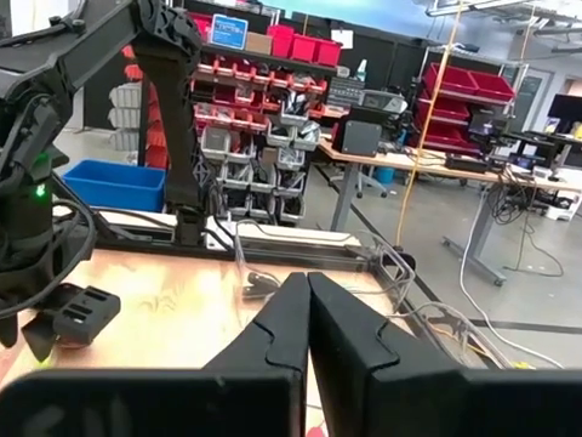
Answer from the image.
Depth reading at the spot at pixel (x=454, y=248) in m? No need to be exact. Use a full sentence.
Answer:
In this image, the depth of the spot at pixel (x=454, y=248) is roughly 3.4 meters.
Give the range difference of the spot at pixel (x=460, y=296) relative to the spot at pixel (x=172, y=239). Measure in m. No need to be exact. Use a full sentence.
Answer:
The distance from the camera to the spot at pixel (x=460, y=296) exceeds that to the spot at pixel (x=172, y=239) by 2.0 meters.
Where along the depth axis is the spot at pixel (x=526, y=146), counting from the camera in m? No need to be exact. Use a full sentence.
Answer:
The z-distance from the camera to the spot at pixel (x=526, y=146) is 4.2 meters.
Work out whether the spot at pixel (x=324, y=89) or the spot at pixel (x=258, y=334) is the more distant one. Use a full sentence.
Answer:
For the spot at pixel (x=324, y=89) versus the spot at pixel (x=258, y=334), the deeper object is the spot at pixel (x=324, y=89).
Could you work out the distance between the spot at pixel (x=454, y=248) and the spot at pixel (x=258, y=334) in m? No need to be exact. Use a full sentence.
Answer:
Measured point to point, the spot at pixel (x=454, y=248) and the spot at pixel (x=258, y=334) are 3.7 meters apart.
